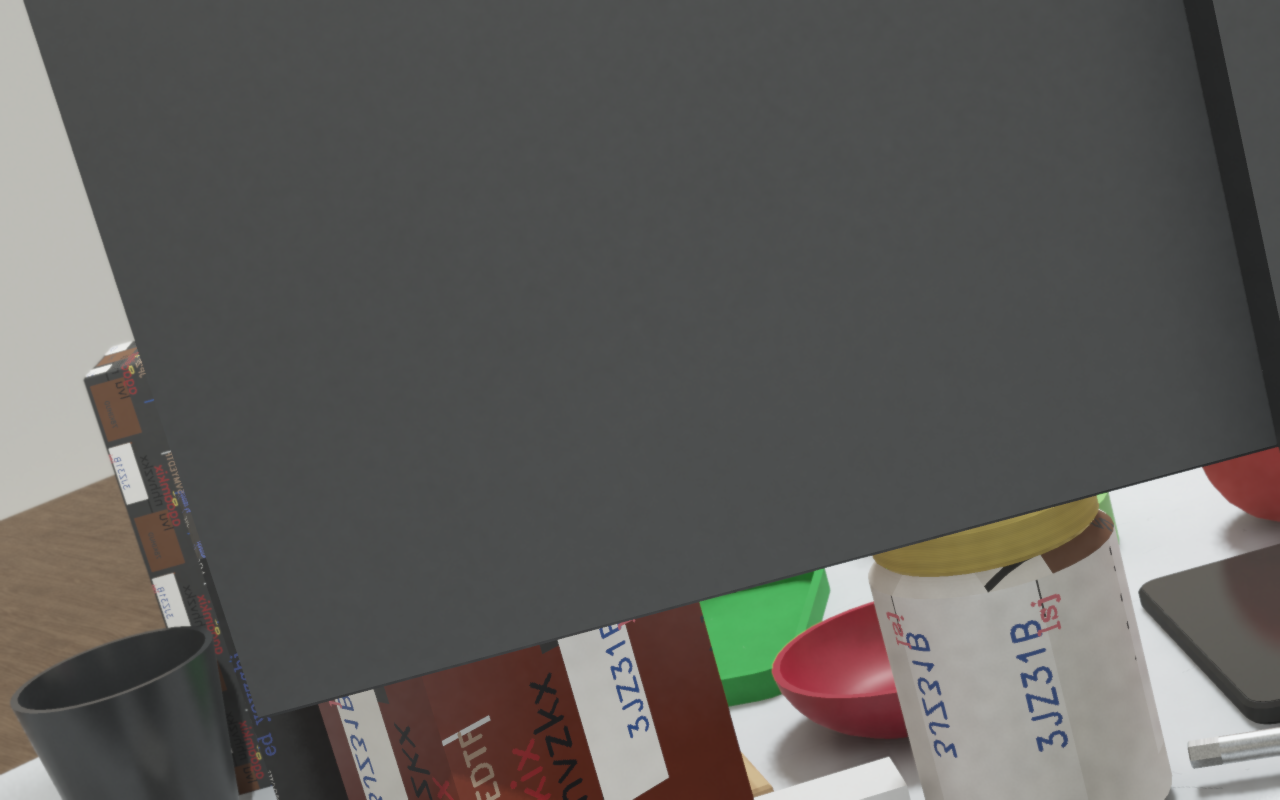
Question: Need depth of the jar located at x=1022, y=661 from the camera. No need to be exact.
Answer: 26 in

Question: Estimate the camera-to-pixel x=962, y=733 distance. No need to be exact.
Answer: 27 in

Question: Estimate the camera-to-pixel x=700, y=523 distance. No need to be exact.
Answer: 21 in

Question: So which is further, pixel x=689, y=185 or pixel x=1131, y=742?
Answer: pixel x=1131, y=742

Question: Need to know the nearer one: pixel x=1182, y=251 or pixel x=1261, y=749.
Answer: pixel x=1182, y=251

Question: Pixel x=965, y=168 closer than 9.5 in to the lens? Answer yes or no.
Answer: no

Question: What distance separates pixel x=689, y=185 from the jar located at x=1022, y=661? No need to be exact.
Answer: 9 in

